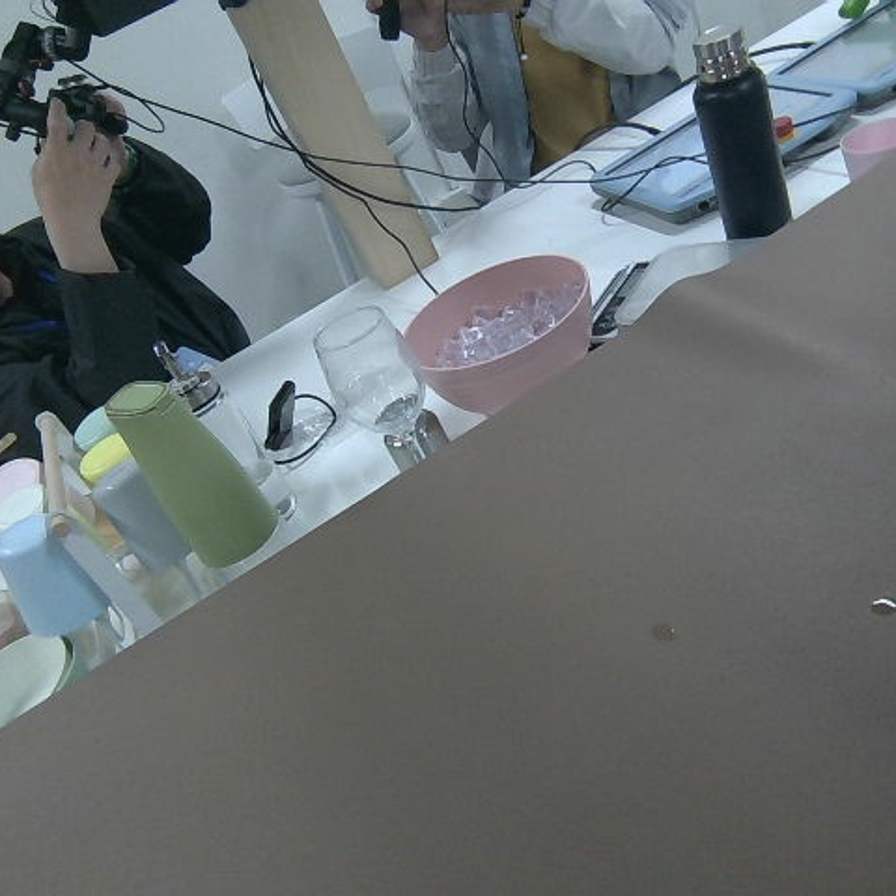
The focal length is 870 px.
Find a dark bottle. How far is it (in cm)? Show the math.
Pixel: (730, 101)
Opposite edges: (703, 138), (772, 125)
Apparent size = √((772 - 703)² + (138 - 125)²) = 70 px
Physical size ≈ 6.7 cm
Depth = focal length · physical size / apparent size = 870 · 6.7 / 70 = 83.3 cm
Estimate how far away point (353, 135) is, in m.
1.132
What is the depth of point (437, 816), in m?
0.429
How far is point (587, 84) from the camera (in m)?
1.507
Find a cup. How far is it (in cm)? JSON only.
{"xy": [872, 140], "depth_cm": 86.6}
